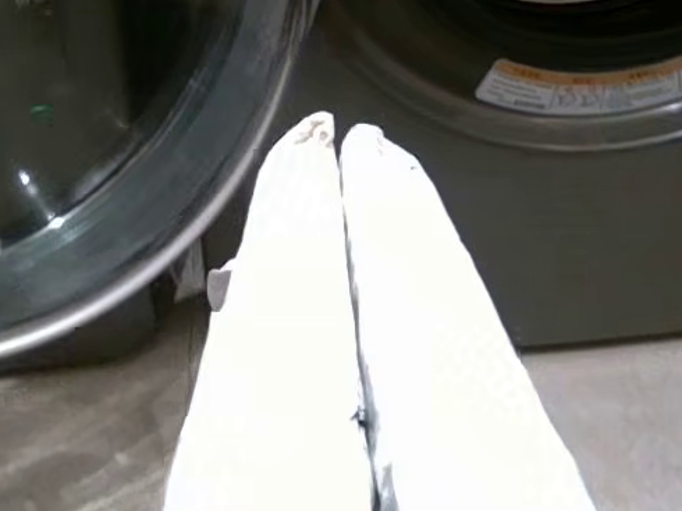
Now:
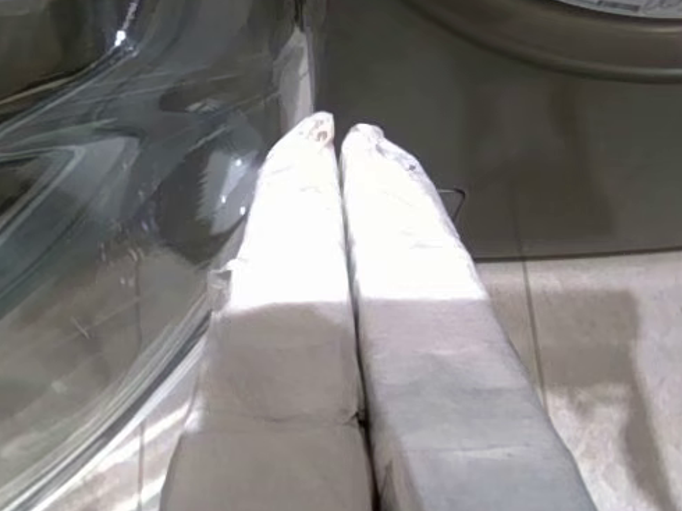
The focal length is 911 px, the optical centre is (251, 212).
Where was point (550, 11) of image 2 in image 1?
[485, 108]
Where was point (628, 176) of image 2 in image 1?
[567, 254]
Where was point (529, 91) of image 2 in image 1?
[474, 169]
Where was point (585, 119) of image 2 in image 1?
[521, 195]
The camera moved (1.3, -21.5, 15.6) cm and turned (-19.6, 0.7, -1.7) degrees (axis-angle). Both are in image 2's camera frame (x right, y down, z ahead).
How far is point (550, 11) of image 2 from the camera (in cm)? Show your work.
In image 1: (485, 108)
Lens distortion: small
Without the rotation = (485, 108) rotated by (19.6, -0.7, 1.7) degrees = (505, -226)
Disparity in y = -226 - 11 = -237 px
Pixels from centre = -226 - 212 = -438 px
Depth = (focal length × move down - pixels from centre × move ahead) / disparity = (911 × (-21.5) - (-438) × 15.6) / (-237) = (-19586.5 - (-6832.8)) / (-237) = -12753.7 / (-237) = 53.8 cm
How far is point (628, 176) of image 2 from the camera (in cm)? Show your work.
In image 1: (567, 254)
Lens distortion: small
Without the rotation = (567, 254) rotated by (19.6, -0.7, 1.7) degrees = (571, -55)
Disparity in y = -55 - 176 = -231 px
Pixels from centre = -55 - 212 = -267 px
Depth = (focal length × move down - pixels from centre × move ahead) / disparity = (911 × (-21.5) - (-267) × 15.6) / (-231) = (-19586.5 - (-4165.2)) / (-231) = -15421.3 / (-231) = 66.8 cm
